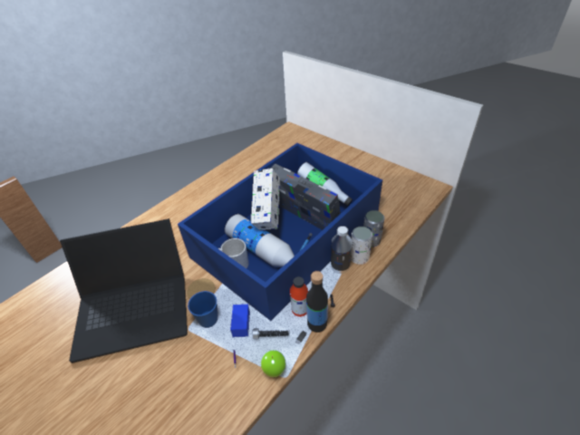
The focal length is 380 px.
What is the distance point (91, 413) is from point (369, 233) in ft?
3.039

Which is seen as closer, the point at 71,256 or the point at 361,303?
the point at 71,256

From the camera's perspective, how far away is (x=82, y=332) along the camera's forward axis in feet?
3.779

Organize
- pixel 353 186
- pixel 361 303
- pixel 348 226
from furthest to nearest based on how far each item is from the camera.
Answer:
pixel 361 303, pixel 353 186, pixel 348 226

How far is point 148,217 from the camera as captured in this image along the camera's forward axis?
1.529 meters

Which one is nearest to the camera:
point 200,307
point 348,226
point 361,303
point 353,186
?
point 200,307

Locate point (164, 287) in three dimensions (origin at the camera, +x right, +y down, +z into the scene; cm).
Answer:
(-41.1, 23.0, 125.5)

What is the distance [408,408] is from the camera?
180.9 cm

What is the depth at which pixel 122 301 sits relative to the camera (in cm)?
122.4

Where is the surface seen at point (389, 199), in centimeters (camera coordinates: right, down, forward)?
(39.7, -7.1, 153.1)

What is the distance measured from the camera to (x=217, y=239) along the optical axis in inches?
55.63

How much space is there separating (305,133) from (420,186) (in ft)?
2.108

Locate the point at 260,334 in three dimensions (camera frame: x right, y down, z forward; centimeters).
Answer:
(-8.5, 33.8, 110.4)

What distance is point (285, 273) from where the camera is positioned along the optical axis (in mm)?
1095

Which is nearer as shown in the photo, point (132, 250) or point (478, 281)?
point (132, 250)

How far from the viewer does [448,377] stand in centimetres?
190.4

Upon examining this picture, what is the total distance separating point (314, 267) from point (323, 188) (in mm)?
266

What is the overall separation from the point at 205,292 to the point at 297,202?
46.5 centimetres

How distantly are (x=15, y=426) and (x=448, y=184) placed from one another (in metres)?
1.626

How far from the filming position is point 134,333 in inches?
44.91

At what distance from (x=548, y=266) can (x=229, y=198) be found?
2098mm

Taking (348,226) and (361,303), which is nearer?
(348,226)

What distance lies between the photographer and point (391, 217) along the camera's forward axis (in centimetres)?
145.6
